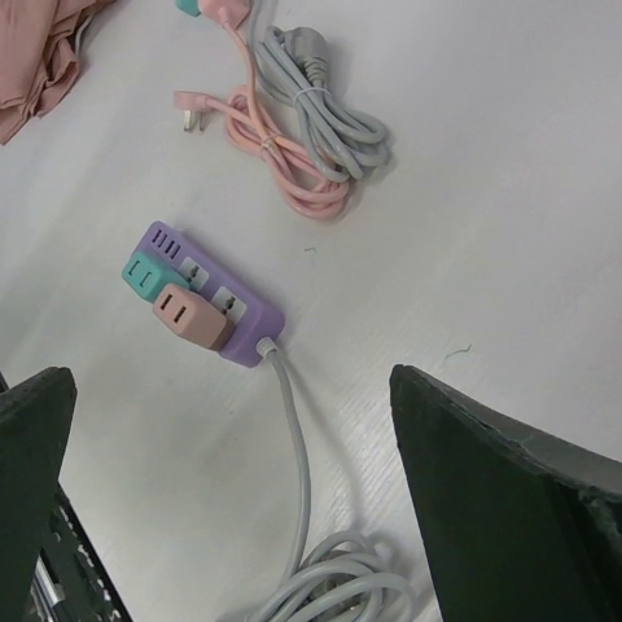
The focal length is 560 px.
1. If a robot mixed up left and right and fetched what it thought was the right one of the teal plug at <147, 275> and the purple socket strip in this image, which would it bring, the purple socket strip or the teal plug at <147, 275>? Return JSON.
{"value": "the teal plug"}
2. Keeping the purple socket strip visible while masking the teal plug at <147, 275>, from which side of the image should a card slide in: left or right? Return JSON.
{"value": "left"}
